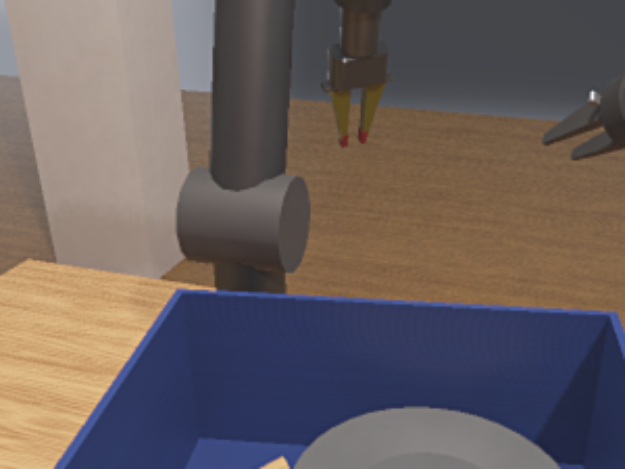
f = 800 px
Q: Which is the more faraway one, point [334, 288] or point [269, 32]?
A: Of the two, point [334, 288] and point [269, 32], the farther is point [334, 288].
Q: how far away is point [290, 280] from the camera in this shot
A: From the lens, point [290, 280] is about 114.3 in away.
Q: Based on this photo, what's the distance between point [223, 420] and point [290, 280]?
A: A straight line from point [223, 420] to point [290, 280] would be 82.8 in long.
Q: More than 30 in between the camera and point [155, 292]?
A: yes
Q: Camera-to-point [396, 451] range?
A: The camera is separated from point [396, 451] by 26.8 in.
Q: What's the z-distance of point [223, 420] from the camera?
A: Along the camera's viewing axis, point [223, 420] is 31.5 in out.
